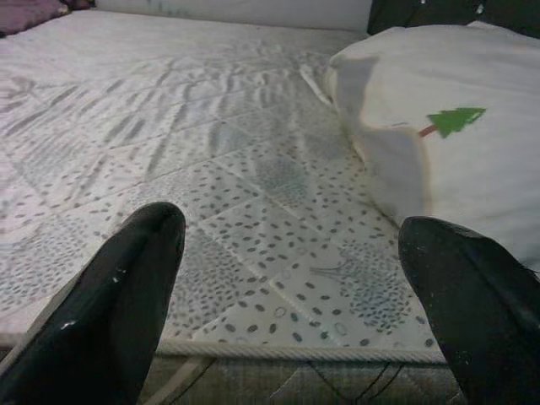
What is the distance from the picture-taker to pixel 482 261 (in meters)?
0.07

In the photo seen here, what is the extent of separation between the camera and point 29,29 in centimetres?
97.2

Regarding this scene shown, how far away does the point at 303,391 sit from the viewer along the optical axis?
0.830 feet

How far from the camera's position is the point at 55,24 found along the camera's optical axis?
1.05 meters

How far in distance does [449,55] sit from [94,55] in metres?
0.79

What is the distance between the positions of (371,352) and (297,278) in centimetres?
8.7

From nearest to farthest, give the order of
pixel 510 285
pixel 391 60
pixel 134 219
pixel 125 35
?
pixel 510 285, pixel 134 219, pixel 391 60, pixel 125 35

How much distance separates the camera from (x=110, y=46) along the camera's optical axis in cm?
89.6

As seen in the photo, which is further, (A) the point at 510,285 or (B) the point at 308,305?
(B) the point at 308,305

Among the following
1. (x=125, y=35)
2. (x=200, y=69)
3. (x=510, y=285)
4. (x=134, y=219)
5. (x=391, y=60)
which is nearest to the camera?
(x=510, y=285)

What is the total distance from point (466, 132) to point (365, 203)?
14.7 centimetres

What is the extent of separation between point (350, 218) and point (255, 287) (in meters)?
0.16

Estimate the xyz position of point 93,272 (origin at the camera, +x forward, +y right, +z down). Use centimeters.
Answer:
(6.5, -3.4, 1.4)

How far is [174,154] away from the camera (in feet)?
1.55

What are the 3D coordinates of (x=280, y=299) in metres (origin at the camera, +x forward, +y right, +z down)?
(0.293, 0.007, 0.084)

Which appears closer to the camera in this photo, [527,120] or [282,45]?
[527,120]

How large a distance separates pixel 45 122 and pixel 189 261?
14.98 inches

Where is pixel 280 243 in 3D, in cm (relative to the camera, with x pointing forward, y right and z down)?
(34.9, 0.8, 4.3)

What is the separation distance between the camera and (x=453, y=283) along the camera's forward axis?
7.6 centimetres

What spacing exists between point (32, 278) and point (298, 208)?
0.870 feet

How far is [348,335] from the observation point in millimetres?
272

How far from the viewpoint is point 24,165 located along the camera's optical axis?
42.2 centimetres
